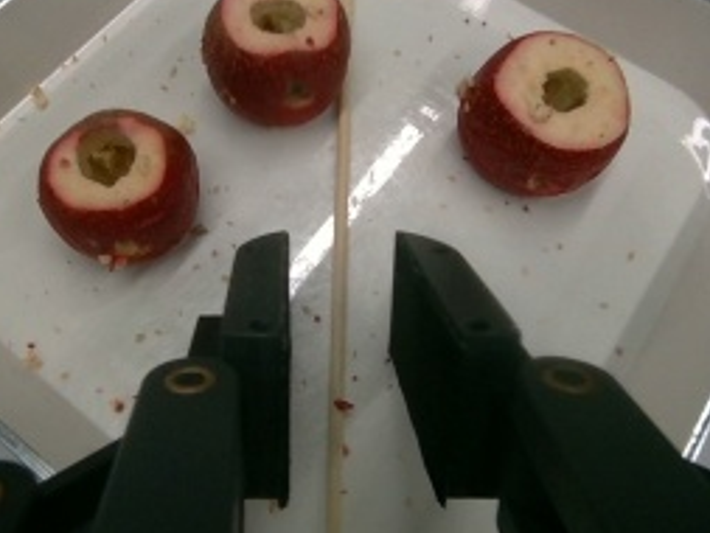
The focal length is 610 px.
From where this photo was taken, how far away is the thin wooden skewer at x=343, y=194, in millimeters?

126 millimeters

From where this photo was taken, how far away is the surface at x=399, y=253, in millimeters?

95 millimeters

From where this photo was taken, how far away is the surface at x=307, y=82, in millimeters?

118 millimeters

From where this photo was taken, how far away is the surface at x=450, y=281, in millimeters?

83 millimeters

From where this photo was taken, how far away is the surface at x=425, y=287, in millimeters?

84 millimeters

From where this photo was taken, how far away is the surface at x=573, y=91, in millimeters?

122 millimeters

